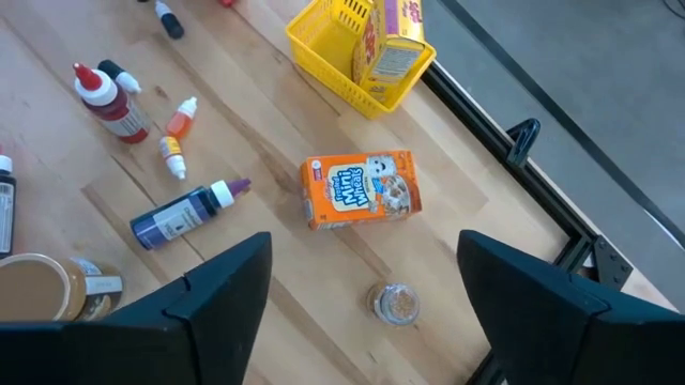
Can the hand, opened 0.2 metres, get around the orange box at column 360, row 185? yes
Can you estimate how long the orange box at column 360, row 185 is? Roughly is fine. 0.13 metres
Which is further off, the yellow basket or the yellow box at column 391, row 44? the yellow basket
